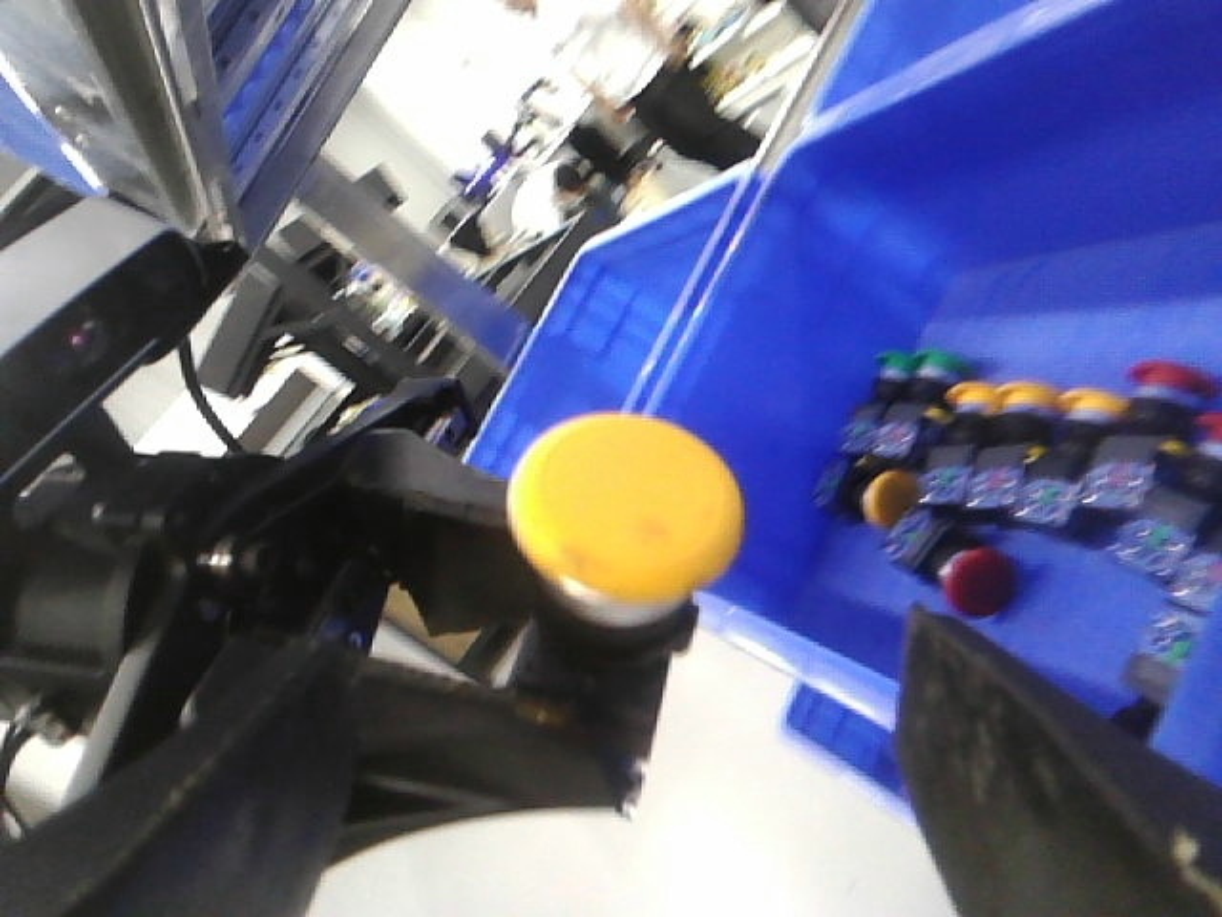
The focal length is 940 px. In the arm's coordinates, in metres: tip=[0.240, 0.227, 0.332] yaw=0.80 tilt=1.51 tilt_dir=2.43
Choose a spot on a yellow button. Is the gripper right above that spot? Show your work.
Yellow button: pixel (625, 507)
Spot straight below the gripper: below the picture
Error right in the picture ≈ 0.005 m
Error up in the picture ≈ 0.034 m
Picture right, in the arm's axes = (cos(yaw), sin(yaw)) = (cos(0.80), sin(0.80)) = (0.697, 0.717)
Picture up, in the arm's axes = (-sin(yaw), cos(yaw)) = (-0.717, 0.697)
Move = error right · picture right + error up · picture up = 0.005 · (0.697, 0.717) + 0.034 · (-0.717, 0.697) = (-0.021, 0.027) m
New position = tip + move = (0.240, 0.227) + (-0.021, 0.027) = (0.219, 0.254) m
Distance to move = √((-0.021)² + 0.027²) = 0.034 m
Lined up (within 0.02 m)? 0.034 ≥ 0.02, so no
